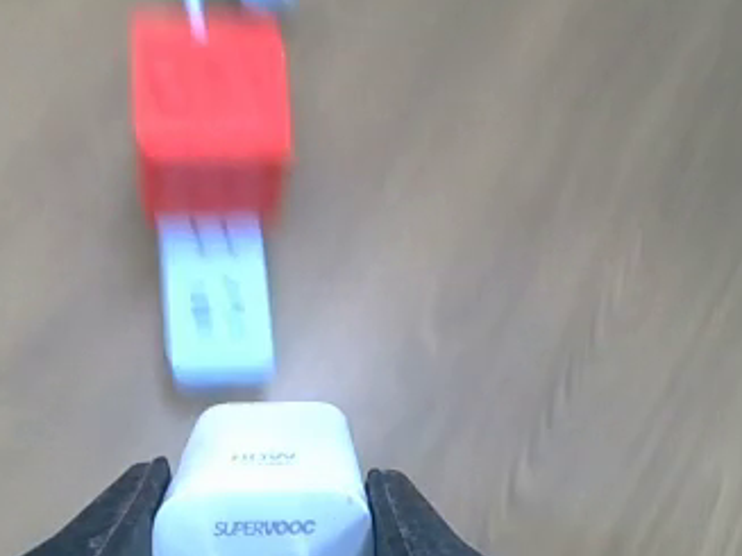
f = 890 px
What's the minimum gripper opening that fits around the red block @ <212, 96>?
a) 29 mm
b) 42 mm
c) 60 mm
c) 60 mm
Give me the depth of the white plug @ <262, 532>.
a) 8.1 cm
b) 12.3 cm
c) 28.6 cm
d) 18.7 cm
b) 12.3 cm
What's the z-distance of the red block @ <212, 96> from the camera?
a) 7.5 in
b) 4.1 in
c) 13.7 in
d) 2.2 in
c) 13.7 in
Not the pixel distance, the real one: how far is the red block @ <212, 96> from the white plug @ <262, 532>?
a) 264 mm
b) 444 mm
a) 264 mm
